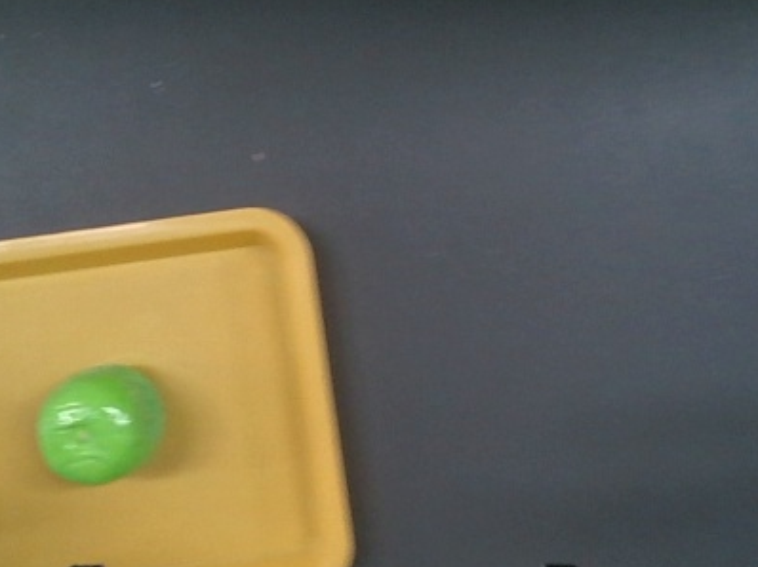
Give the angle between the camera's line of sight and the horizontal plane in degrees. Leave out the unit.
85
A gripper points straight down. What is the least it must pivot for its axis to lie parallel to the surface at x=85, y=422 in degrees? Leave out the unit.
79
